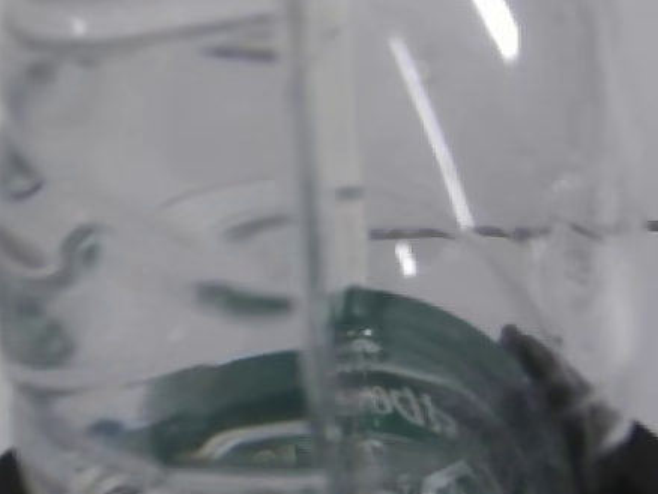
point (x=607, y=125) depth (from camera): 32.1 centimetres
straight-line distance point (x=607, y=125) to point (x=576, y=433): 25.9 centimetres
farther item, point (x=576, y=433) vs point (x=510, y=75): point (x=510, y=75)
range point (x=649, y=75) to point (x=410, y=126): 10.4 centimetres
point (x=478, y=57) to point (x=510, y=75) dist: 1.6 centimetres
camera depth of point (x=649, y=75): 31.3 centimetres
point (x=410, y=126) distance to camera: 33.9 centimetres
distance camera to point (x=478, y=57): 33.1 centimetres
